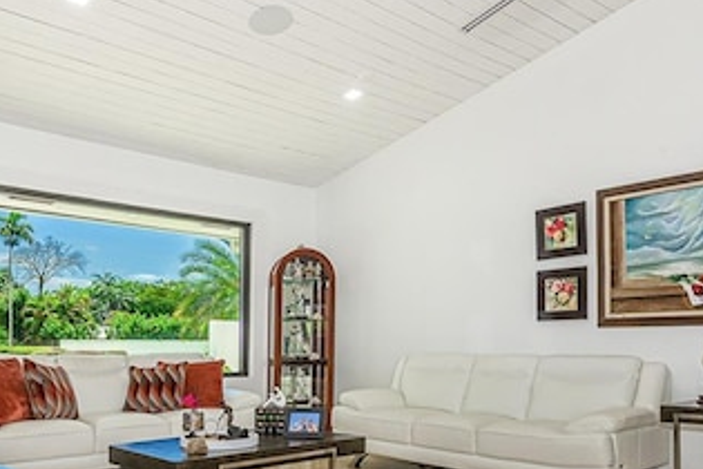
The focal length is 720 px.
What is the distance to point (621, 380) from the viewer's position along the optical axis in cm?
467

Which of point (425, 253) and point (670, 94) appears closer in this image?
point (670, 94)

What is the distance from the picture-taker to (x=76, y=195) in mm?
5614

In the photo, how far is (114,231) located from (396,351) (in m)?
2.66

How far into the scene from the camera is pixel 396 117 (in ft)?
20.2

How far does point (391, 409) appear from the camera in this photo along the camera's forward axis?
5.34 m

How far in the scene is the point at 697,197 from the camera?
472 centimetres

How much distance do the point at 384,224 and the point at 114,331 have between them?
257 cm

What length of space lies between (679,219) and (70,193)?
171 inches

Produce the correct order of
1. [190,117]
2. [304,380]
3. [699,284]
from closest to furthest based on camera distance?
1. [699,284]
2. [190,117]
3. [304,380]

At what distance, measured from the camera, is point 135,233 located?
6271mm

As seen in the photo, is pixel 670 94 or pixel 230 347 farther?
pixel 230 347

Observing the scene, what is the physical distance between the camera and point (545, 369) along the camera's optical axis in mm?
5066

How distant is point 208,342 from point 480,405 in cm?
266

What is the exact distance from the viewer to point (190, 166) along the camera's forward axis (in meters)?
6.37

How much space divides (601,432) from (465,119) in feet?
9.54

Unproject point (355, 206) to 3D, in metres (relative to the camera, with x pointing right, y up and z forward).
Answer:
(0.03, 0.24, 6.93)

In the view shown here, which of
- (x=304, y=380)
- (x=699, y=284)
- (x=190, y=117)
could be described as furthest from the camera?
(x=304, y=380)

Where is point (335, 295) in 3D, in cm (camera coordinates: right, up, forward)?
(-16, -61, 698)

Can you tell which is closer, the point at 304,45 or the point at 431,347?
the point at 304,45

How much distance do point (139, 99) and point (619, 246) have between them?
11.4 ft

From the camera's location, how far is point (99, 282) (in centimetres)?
598

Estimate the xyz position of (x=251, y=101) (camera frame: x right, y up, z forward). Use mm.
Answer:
(-749, 957, 5461)
